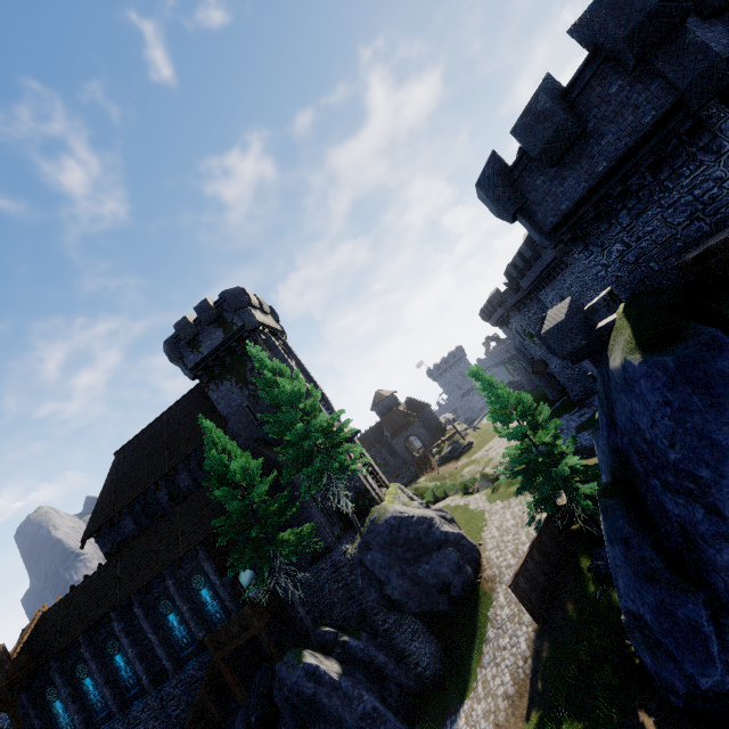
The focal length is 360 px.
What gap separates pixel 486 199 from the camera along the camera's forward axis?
13.6 m

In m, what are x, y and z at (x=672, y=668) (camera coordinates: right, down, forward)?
(9.21, 9.08, 10.90)

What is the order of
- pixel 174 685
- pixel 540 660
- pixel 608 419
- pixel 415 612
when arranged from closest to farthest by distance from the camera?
pixel 608 419 < pixel 540 660 < pixel 415 612 < pixel 174 685

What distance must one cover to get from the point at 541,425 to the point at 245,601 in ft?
71.4

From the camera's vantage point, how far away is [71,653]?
2586 centimetres

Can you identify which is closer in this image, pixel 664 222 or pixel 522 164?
pixel 664 222

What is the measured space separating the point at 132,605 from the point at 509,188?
108ft

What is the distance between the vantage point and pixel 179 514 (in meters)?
26.5

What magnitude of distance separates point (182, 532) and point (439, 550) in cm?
1757

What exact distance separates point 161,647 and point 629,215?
34.5 m

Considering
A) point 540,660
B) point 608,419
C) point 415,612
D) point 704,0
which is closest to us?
point 704,0

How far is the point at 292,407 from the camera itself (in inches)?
854

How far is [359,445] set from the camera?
22656 millimetres

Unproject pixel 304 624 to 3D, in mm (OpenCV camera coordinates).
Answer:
(-3681, 16022, 22438)

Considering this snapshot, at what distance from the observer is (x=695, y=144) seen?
938 cm

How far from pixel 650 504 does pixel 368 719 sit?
1647 centimetres

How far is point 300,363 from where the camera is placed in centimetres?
3247

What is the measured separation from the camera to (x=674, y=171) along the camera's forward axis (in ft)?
32.4

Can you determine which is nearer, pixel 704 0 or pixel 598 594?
pixel 704 0

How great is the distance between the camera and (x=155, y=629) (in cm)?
2475

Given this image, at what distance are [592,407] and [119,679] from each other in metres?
47.4

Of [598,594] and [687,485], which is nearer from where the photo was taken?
[687,485]

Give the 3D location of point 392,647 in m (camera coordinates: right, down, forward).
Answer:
(1.55, 15.74, 20.27)
